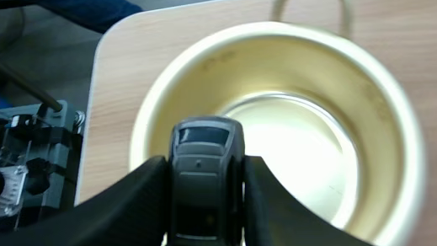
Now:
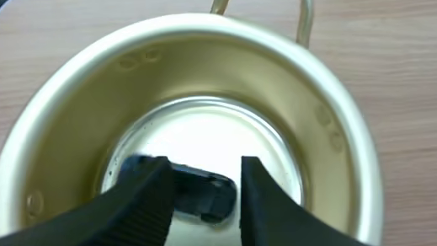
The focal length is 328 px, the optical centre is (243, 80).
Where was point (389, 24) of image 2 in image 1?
[424, 17]
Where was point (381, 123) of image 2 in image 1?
[425, 102]
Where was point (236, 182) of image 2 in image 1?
[302, 157]
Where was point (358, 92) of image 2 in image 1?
[401, 78]
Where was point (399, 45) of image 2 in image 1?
[435, 34]
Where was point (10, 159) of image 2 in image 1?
[138, 138]
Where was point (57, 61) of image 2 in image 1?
[148, 75]
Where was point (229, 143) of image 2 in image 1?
[293, 126]
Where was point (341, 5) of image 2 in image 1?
[378, 6]
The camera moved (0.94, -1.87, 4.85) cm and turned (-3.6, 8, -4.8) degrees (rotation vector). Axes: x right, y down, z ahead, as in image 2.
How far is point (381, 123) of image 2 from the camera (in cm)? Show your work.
Match in image 1: (425, 102)
Lens distortion: small
Corrected for the turn = (425, 102) rotated by (3.6, -8, 4.8) degrees = (367, 93)
Parallax in y = 93 - 123 = -30 px
Pixels from centre = 93 - 80 = 13 px
Depth = (focal length * move down - pixels from centre * move ahead) / parallax = (328 * (-1.87) - 13 * 4.85) / (-30) = (-613.36 - 63.05) / (-30) = -676.41 / (-30) = 22.5 cm
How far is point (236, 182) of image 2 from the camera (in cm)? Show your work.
Match in image 1: (302, 157)
Lens distortion: small
Corrected for the turn = (302, 157) rotated by (3.6, -8, 4.8) degrees = (250, 137)
Parallax in y = 137 - 182 = -45 px
Pixels from centre = 137 - 80 = 57 px
Depth = (focal length * move down - pixels from centre * move ahead) / parallax = (328 * (-1.87) - 57 * 4.85) / (-45) = (-613.36 - 276.45) / (-45) = -889.81 / (-45) = 19.8 cm
